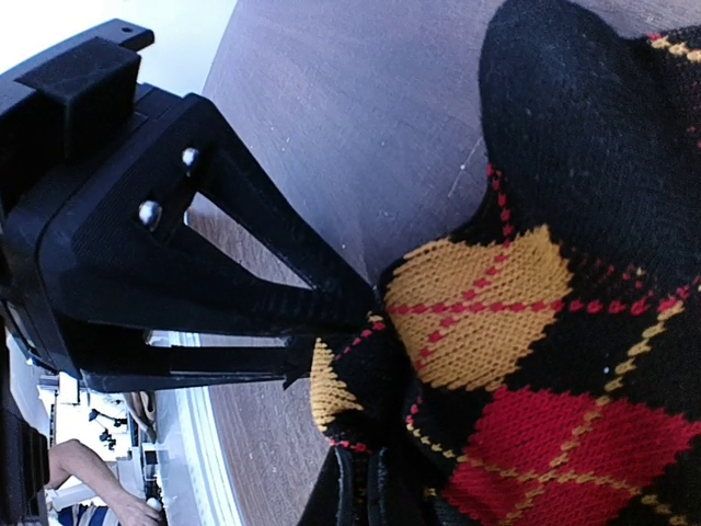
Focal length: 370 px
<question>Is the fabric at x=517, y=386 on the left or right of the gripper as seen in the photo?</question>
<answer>The answer is right.</answer>
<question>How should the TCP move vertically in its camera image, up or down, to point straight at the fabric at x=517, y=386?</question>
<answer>Move the hand up.</answer>
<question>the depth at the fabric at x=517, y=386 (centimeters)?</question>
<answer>Roughly 5.7 centimetres from the viewpoint.</answer>
